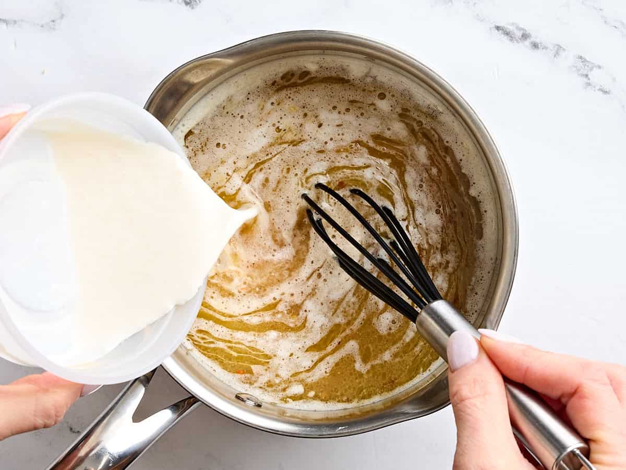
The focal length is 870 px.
Operator: Would the melted butter in pan make it through a 8 centimeters-wide passage? (Y/N)
Robot: N.
Operator: Report the depth value at the melted butter in pan.
Robot: About 45.1 centimeters from the camera.
Operator: I'm about to grab the heavy cream. How wide is it?
Robot: Maybe 8.2 centimeters.
